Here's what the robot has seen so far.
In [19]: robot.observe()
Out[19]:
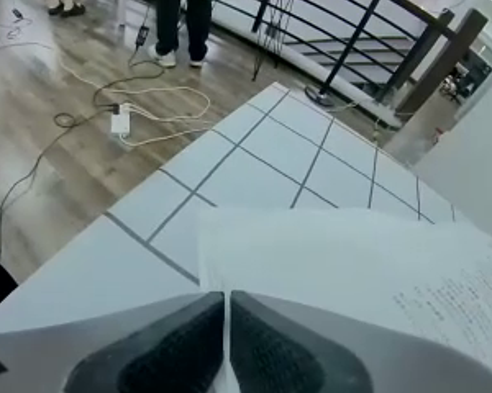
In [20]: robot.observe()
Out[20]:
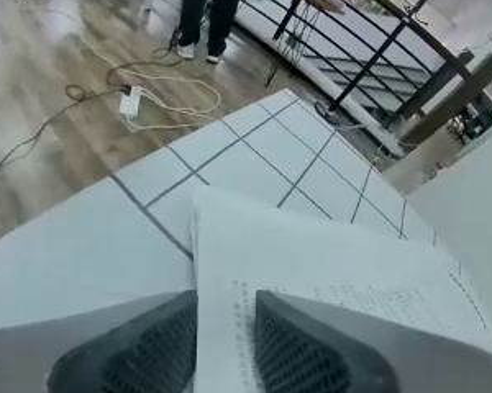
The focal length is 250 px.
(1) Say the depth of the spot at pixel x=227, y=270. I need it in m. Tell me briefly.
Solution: About 0.16 m from the camera.
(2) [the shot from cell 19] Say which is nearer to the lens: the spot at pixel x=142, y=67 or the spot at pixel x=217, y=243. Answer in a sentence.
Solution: That would be the spot at pixel x=217, y=243.
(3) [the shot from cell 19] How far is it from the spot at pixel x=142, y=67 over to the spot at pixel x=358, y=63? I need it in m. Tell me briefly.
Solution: Looks like 1.93 m.
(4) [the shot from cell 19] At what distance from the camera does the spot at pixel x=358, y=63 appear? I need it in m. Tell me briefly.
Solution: 2.04 m from the camera.
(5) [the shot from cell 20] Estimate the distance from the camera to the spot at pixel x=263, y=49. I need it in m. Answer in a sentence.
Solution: It's 2.18 m away.
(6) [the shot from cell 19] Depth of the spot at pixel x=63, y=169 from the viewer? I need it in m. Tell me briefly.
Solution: Depth: 0.94 m.
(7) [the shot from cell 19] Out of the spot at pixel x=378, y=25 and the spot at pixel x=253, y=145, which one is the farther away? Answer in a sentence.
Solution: The spot at pixel x=378, y=25 is further away.
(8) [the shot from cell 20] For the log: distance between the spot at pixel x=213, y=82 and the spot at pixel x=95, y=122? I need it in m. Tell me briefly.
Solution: About 0.88 m, straight-line.
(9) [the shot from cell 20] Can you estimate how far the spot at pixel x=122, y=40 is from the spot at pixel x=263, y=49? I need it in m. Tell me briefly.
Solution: Somewhere around 1.36 m.
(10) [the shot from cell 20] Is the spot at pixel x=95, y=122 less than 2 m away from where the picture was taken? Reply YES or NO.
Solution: YES.
